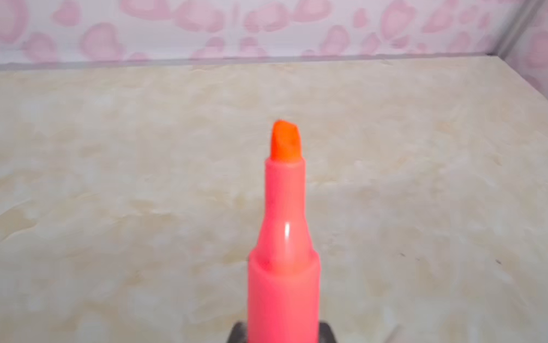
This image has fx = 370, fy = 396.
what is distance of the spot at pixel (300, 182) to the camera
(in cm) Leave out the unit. 7.1
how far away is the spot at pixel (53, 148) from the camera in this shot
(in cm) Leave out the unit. 40.1
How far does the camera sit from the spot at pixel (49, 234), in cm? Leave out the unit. 34.3
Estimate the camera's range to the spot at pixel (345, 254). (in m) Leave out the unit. 0.388
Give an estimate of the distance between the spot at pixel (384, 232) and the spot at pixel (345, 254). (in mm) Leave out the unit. 57
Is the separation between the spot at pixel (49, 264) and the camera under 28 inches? yes
